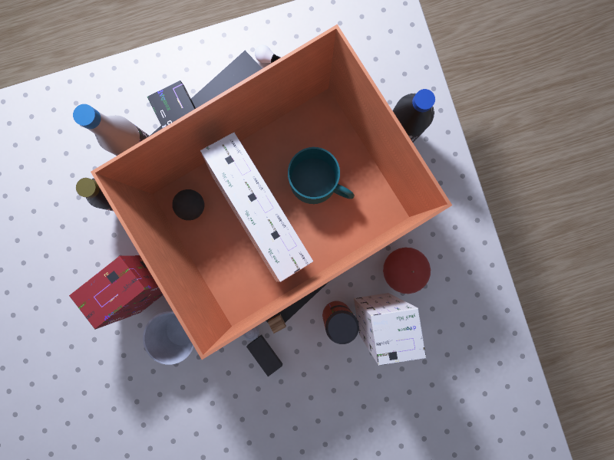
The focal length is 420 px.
distance camera to the cup at column 166, row 339: 0.777 m.
the mug at column 315, row 176 camera distance: 0.793 m.
pixel column 146, row 36 farther than pixel column 251, row 122 by: 0.827 m.
the box at column 255, row 208 or pixel column 341, row 147 in front: The box at column 255, row 208.
the block at column 276, row 323 depth (from camera): 0.766 m.
